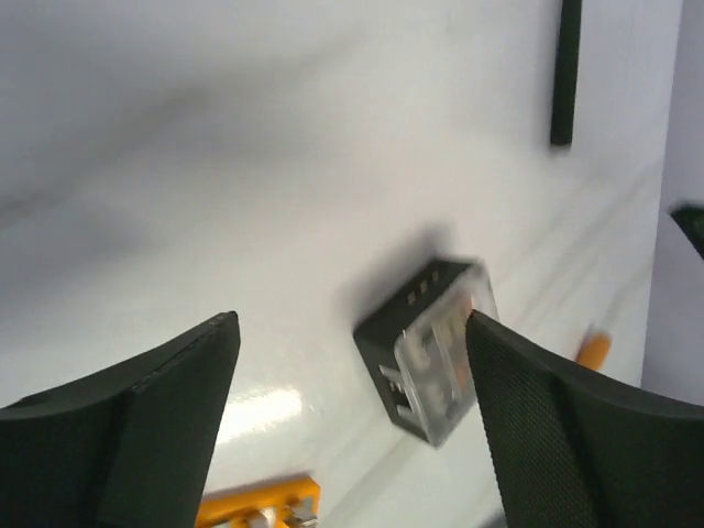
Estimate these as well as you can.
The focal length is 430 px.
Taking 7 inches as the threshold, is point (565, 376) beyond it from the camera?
no

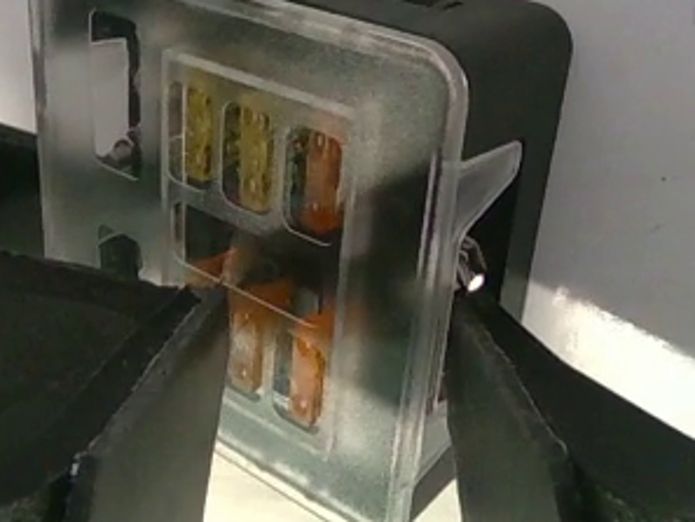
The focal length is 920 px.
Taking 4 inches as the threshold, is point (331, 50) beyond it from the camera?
yes

